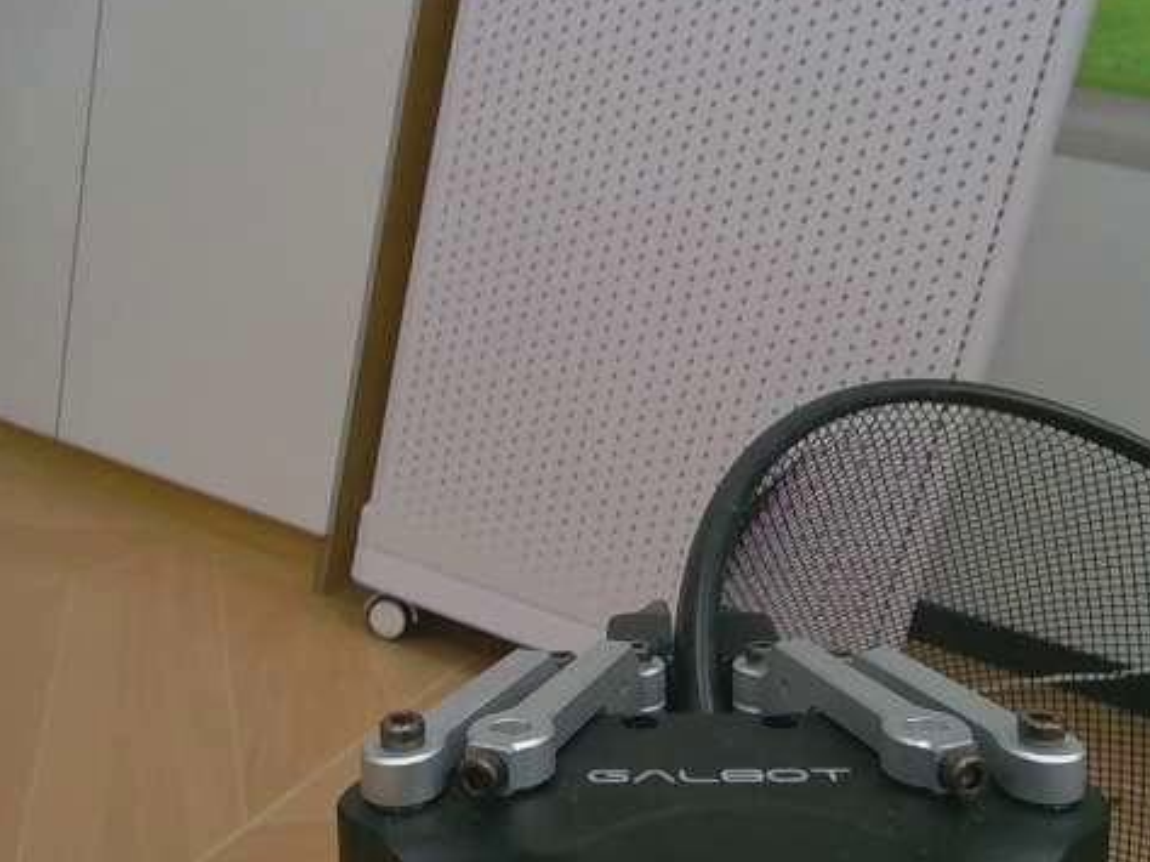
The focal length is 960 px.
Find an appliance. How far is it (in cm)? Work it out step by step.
Location: (758, 202)
Edges: (436, 153), (1012, 263)
Apparent size = sqrt((1012 - 436)^2 + (263 - 153)^2) = 586 px
Physical size ≈ 54.4 cm
Distance from the camera = focal length * physical size / apparent size = 960 * 54.4 / 586 = 89.1 cm
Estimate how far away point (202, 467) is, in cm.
111.3
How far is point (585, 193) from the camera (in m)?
0.892
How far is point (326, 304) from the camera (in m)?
1.035
